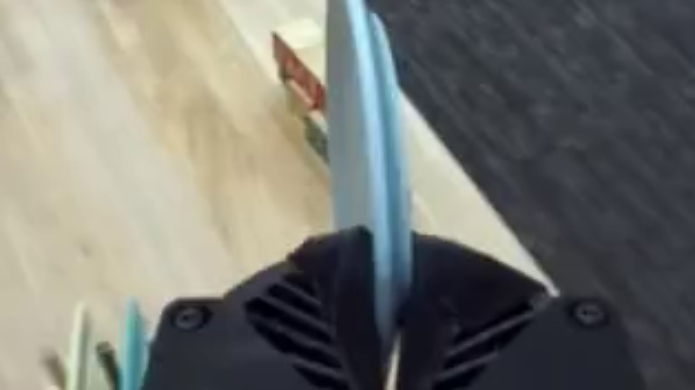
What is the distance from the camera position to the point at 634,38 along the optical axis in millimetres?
2033

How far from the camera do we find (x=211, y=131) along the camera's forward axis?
60.0 centimetres

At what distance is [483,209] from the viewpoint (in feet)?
1.88

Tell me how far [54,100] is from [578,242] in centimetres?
125.5

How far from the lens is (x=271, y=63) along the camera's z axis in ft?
2.12

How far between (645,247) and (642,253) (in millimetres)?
17

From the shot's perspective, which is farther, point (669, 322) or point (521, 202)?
point (521, 202)

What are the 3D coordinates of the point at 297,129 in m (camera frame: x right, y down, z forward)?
(-0.037, -0.049, 0.606)

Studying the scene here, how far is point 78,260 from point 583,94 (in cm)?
158.0

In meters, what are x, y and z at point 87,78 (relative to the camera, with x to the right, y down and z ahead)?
(-0.197, -0.088, 0.623)

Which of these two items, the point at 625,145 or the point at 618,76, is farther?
the point at 618,76

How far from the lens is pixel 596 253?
162.8 centimetres

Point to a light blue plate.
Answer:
(364, 111)

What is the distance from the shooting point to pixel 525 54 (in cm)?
197.8

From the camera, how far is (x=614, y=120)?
185.4 centimetres

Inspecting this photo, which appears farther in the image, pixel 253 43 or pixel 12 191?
pixel 253 43

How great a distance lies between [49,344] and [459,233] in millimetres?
271

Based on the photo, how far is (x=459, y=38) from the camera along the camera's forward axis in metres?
2.00
